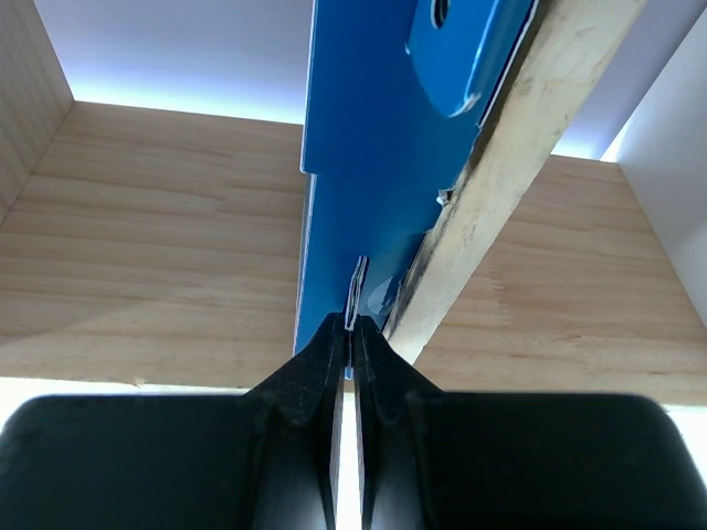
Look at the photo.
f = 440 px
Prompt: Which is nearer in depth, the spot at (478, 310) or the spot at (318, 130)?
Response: Closer: the spot at (318, 130)

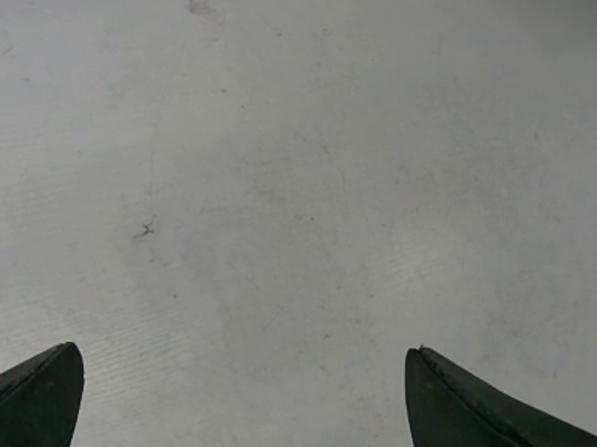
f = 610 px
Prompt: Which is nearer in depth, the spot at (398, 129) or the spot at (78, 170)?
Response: Closer: the spot at (78, 170)

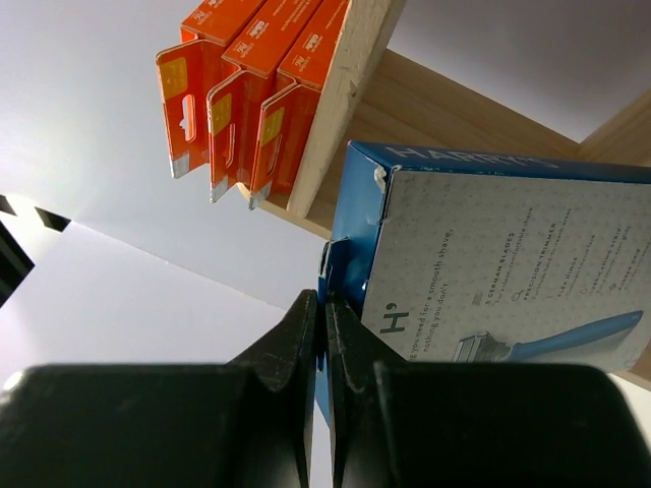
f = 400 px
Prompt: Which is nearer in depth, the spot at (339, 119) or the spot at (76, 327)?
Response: Closer: the spot at (339, 119)

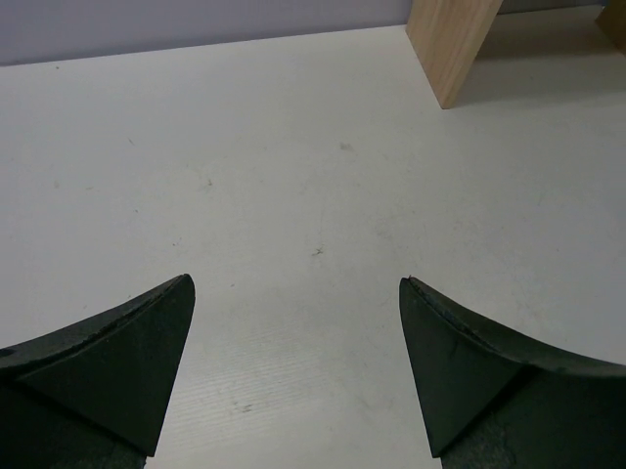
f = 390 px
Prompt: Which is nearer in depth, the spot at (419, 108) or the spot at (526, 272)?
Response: Closer: the spot at (526, 272)

